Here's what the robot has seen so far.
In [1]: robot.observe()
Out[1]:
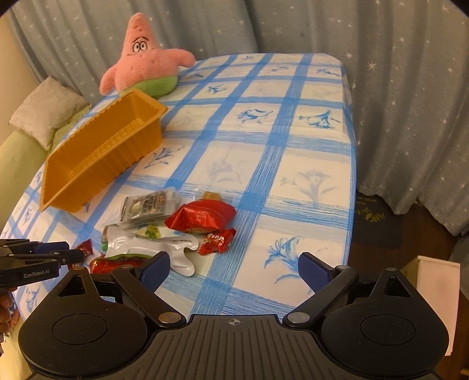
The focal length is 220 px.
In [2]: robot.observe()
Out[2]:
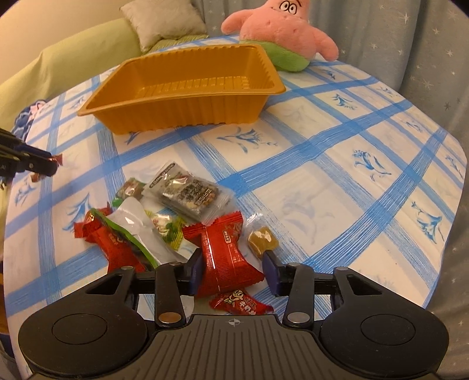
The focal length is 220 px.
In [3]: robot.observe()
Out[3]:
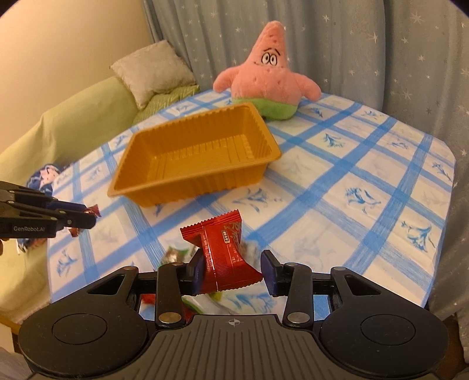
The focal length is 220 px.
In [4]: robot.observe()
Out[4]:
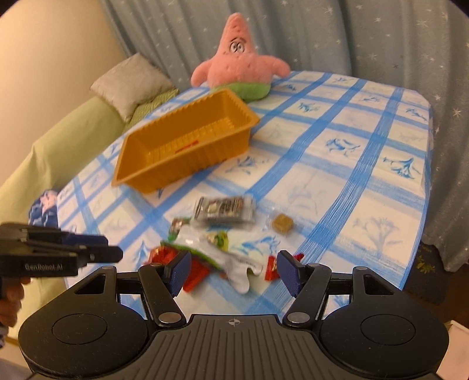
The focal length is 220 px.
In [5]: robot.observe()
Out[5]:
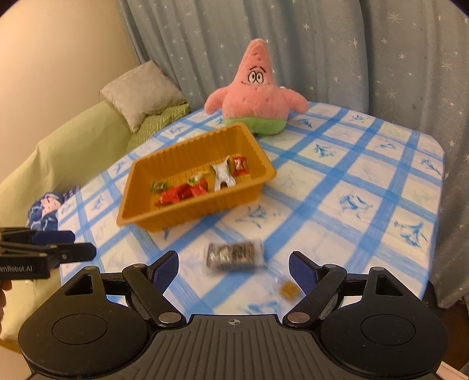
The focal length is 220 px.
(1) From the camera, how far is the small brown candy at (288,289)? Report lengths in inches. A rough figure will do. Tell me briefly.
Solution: It's 10 inches away.
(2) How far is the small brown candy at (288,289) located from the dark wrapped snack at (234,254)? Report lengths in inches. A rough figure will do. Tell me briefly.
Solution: About 3 inches apart.
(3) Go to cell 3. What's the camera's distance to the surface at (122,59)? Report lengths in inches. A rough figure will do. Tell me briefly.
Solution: About 41 inches from the camera.
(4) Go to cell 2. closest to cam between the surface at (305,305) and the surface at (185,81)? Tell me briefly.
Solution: Looks like the surface at (305,305).
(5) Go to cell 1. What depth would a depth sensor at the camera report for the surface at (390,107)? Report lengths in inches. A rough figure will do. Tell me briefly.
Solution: I'd estimate 23 inches.
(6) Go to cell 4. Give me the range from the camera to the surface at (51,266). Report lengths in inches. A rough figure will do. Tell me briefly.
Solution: Maybe 5 inches.
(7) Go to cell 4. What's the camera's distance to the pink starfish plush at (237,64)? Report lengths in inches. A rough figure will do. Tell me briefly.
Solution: Somewhere near 17 inches.
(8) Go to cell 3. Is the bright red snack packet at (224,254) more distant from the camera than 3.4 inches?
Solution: yep
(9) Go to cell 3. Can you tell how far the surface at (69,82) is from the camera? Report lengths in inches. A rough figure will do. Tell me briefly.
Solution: It's 40 inches away.
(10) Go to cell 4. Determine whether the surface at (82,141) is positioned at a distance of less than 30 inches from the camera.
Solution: nope
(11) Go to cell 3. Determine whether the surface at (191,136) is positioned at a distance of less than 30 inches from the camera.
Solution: yep
